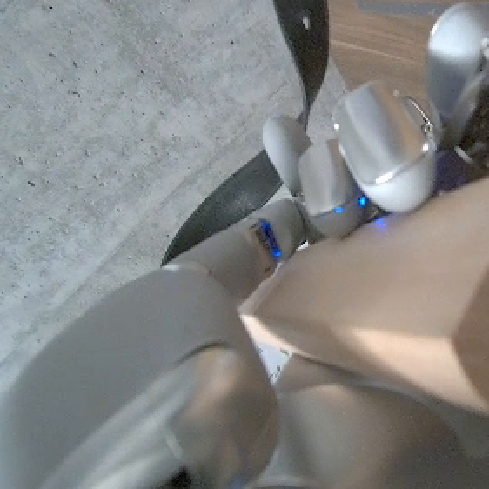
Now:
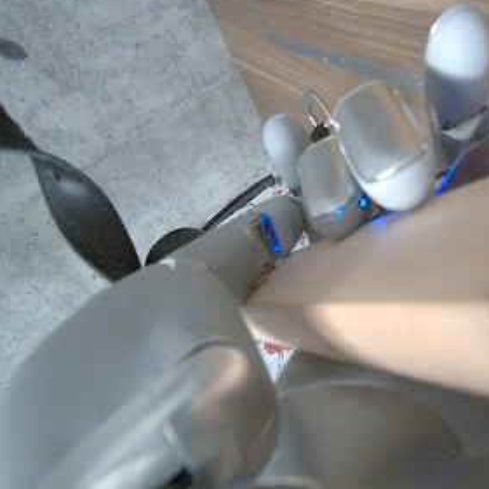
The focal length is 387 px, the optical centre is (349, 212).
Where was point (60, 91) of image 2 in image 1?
[172, 100]
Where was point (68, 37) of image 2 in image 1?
[173, 47]
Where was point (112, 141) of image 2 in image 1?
[221, 141]
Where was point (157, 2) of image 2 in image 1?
out of view
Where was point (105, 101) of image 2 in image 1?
[210, 103]
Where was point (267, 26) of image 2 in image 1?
out of view
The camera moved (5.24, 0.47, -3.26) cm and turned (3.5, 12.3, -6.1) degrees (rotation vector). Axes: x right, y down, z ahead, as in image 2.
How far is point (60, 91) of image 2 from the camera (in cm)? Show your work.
In image 1: (172, 100)
Lens distortion: small, but non-square pixels can throw off triangulation
Depth by eye ≈ 67.9 cm
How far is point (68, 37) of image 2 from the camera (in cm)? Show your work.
In image 1: (173, 47)
Lens distortion: small, but non-square pixels can throw off triangulation
Depth by eye ≈ 65.8 cm
